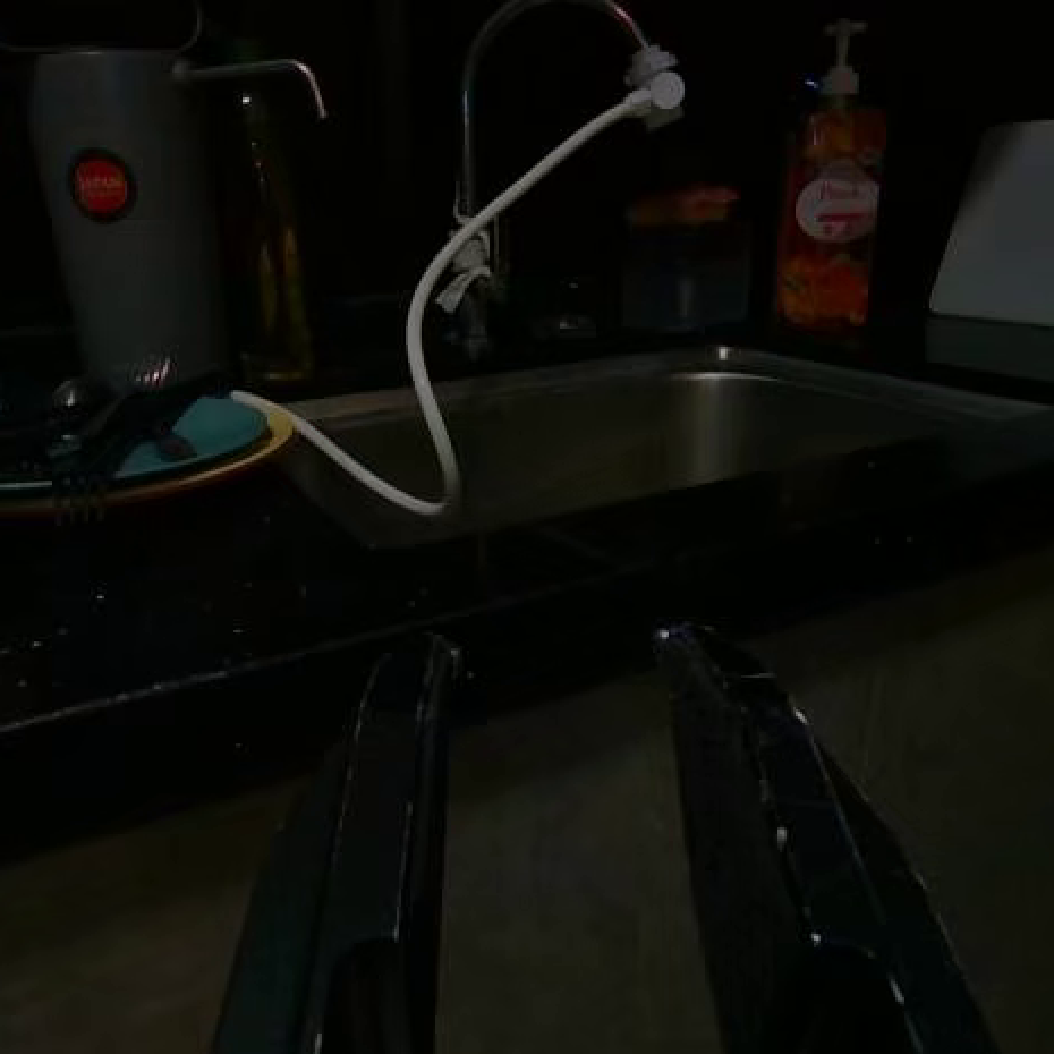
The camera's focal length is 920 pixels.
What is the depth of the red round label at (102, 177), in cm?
59.4
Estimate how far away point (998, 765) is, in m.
0.588
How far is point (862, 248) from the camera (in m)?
0.877
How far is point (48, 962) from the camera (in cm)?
32.8
